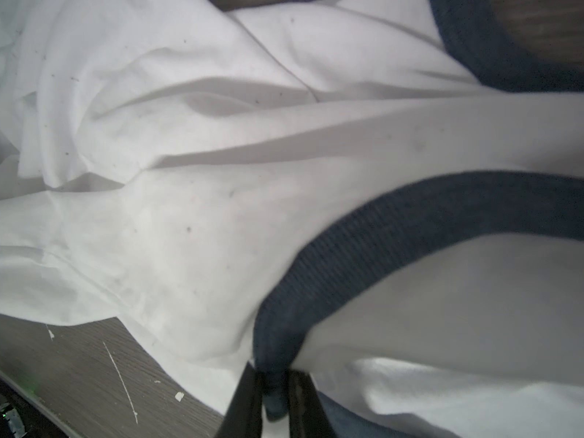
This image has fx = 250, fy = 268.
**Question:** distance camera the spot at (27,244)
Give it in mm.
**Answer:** 177 mm or so.

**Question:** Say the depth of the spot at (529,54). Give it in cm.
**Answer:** 9.8 cm.

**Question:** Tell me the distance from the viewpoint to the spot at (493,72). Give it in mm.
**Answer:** Roughly 102 mm.

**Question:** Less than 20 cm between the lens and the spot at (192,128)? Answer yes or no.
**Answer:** yes

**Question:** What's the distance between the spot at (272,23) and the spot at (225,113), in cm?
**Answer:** 4.6 cm

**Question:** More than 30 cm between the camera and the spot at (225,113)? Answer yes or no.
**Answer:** no

